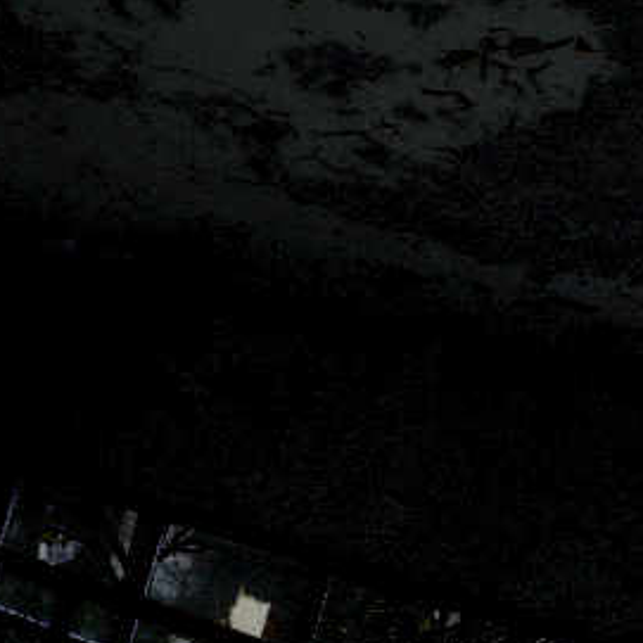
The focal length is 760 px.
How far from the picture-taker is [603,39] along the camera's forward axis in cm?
275

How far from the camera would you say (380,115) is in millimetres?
3425

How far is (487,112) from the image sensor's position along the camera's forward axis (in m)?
3.25

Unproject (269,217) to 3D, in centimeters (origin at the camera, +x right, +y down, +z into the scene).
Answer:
(-35, -59, 473)

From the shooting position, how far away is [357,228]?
4.59 meters

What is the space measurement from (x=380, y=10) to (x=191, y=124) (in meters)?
1.32

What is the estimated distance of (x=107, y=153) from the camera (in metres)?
4.40

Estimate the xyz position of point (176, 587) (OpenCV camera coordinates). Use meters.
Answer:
(-5.56, 10.12, 27.23)

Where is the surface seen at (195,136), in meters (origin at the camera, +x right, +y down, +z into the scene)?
(-0.66, -0.89, 3.97)

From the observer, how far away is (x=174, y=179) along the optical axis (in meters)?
4.52

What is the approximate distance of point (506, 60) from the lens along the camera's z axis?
2.94 meters

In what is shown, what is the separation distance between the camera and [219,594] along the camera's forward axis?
2497cm

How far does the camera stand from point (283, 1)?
2.89 metres

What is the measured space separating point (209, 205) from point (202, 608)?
25.2 meters
